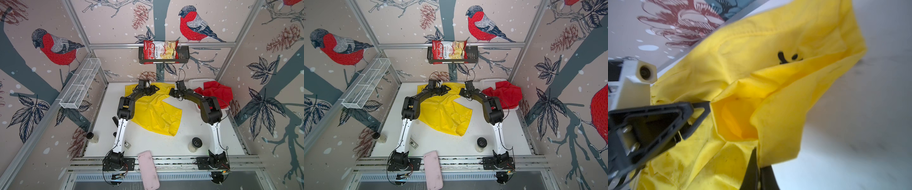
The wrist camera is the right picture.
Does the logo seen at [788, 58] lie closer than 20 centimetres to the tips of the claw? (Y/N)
Y
